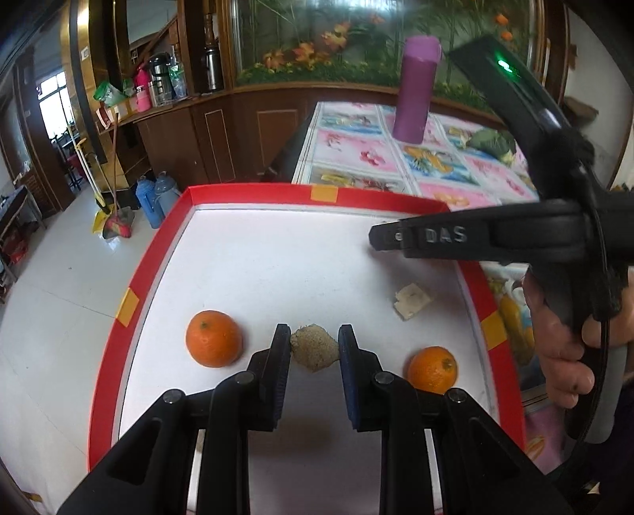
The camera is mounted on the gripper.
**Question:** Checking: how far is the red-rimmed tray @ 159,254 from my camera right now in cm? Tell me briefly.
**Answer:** 16.9 cm from the camera.

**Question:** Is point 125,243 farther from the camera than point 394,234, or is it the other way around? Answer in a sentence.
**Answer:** It would be point 125,243.

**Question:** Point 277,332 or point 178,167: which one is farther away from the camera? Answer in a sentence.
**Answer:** Point 178,167 is the farther one.

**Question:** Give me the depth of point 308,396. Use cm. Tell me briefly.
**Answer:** Close to 12.6 cm.

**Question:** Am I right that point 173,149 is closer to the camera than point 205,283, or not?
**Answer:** no

